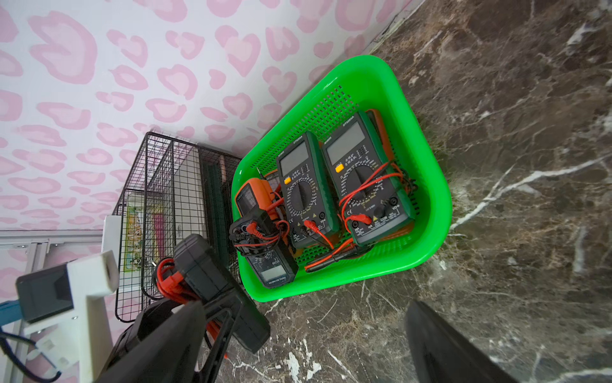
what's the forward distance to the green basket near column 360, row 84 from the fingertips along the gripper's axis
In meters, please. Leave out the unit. 0.288
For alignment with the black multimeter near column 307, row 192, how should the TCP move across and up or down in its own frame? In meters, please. 0.003 to the right, then 0.059 down
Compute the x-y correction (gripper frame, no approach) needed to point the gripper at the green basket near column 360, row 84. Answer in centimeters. 8.1 to the right, then 7.9 up
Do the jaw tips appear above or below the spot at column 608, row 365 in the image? above
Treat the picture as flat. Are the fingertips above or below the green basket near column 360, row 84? below
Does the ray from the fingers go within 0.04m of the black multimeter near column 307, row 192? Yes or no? no
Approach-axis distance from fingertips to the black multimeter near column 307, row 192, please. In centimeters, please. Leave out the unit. 23.2
